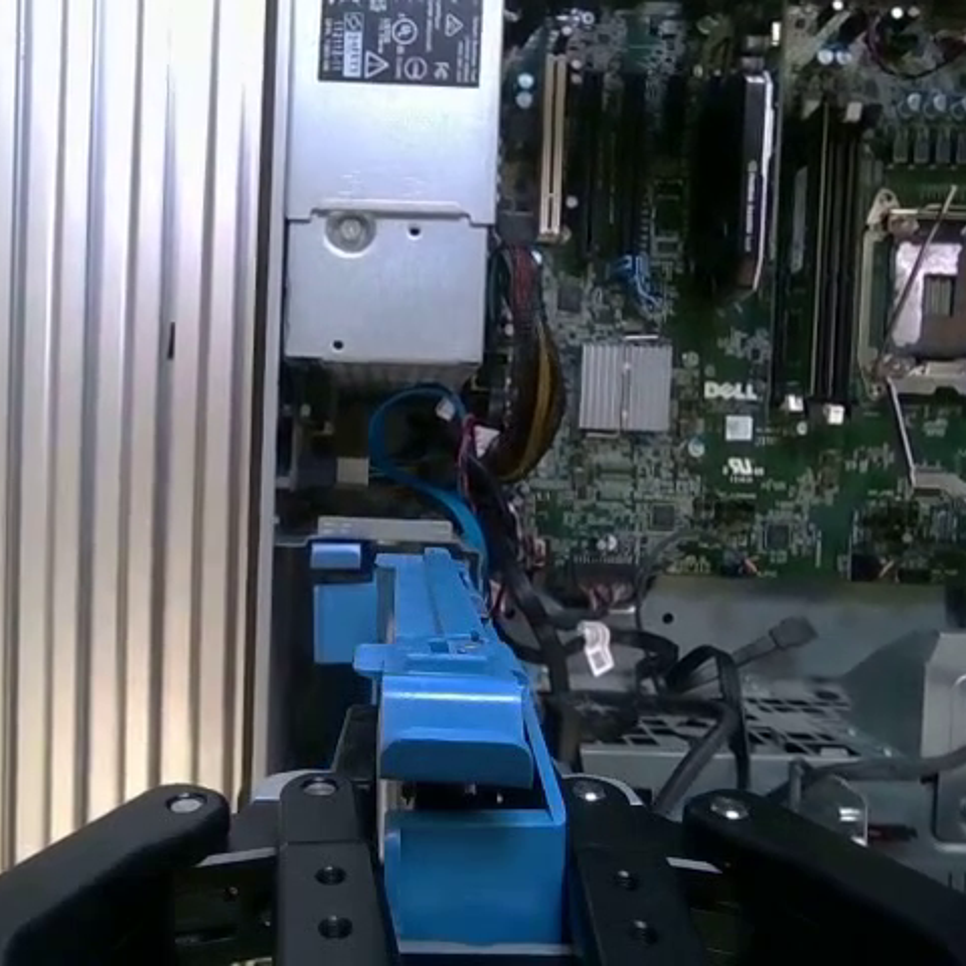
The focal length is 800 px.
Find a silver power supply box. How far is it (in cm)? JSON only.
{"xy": [393, 129], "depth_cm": 24.7}
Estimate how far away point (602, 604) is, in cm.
39.0
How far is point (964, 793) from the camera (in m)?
0.316
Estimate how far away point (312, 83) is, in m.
0.246
